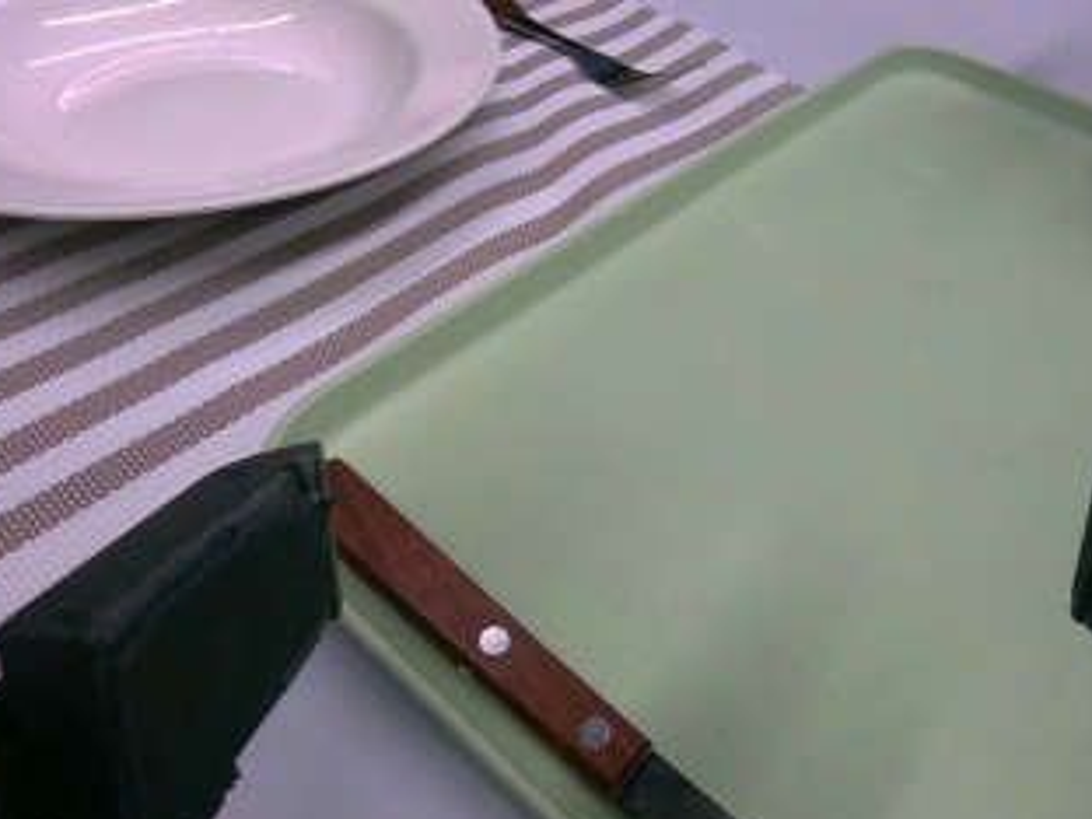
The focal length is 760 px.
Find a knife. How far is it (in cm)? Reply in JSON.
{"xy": [386, 551], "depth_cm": 17.2}
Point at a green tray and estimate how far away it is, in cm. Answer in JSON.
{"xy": [743, 439], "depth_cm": 21.5}
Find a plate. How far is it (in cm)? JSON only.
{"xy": [120, 110], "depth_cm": 27.5}
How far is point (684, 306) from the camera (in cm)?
24.7
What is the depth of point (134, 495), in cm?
18.4
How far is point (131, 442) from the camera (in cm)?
19.3
